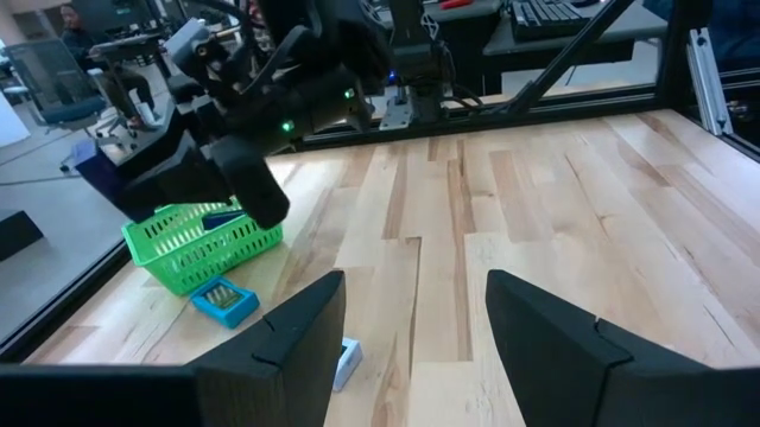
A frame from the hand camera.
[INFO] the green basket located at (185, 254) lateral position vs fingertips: 20.3 centimetres left
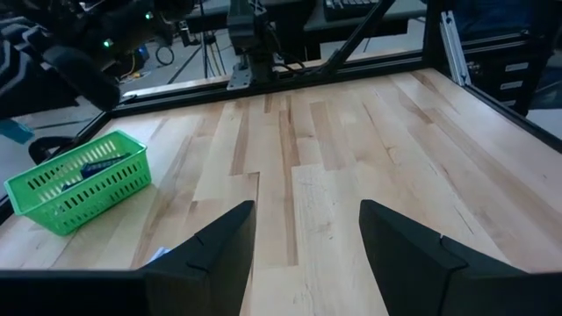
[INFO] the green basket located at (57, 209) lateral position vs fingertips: 27.3 centimetres left
